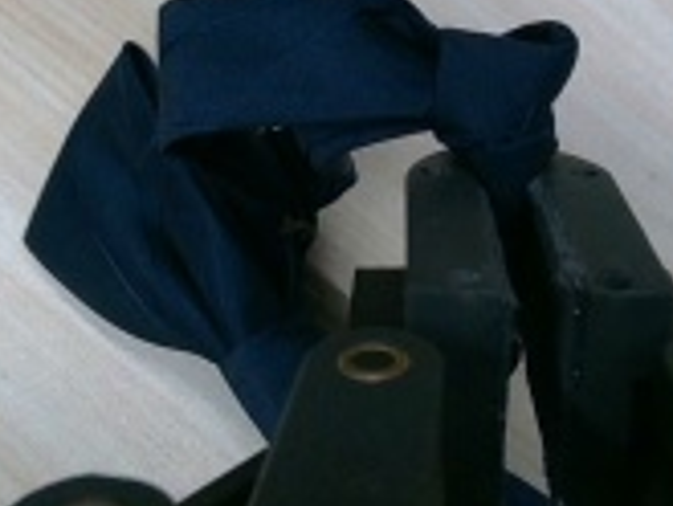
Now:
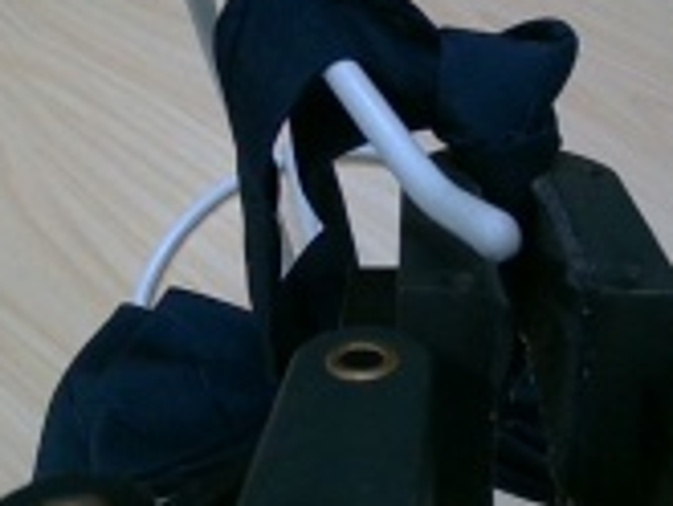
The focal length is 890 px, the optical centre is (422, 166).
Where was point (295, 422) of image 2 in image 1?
on the gripper
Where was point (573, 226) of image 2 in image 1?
on the gripper
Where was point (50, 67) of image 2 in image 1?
out of view
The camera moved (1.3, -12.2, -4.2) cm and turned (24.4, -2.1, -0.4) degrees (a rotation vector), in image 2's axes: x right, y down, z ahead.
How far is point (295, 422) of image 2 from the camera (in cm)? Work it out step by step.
Same point in image 1: it moves with the camera, so can't triangulate
Estimated depth ≈ 6.5 cm
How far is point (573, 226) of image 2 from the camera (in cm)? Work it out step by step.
Same point in image 1: it moves with the camera, so can't triangulate
Estimated depth ≈ 8.8 cm
